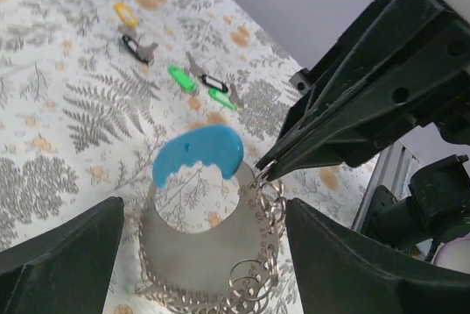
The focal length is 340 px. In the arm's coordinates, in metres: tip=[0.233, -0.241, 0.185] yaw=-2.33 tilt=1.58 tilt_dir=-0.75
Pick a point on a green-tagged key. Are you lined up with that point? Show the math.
Green-tagged key: at (180, 77)
Spot straight below the gripper: (98, 310)
Error right in the picture ≈ 0.045 m
Error up in the picture ≈ 0.313 m
Picture right, in the arm's axes = (cos(yaw), sin(yaw)) = (cos(-2.33), sin(-2.33)) = (-0.688, -0.725)
Picture up, in the arm's axes = (-sin(yaw), cos(yaw)) = (0.725, -0.688)
Move = error right · picture right + error up · picture up = 0.045 · (-0.688, -0.725) + 0.313 · (0.725, -0.688) = (0.196, -0.248) m
New position = tip + move = (0.233, -0.241) + (0.196, -0.248) = (0.429, -0.489) m
Distance to move = √(0.196² + (-0.248)²) = 0.316 m
Lined up (within 0.02 m)? 0.316 ≥ 0.02, so no
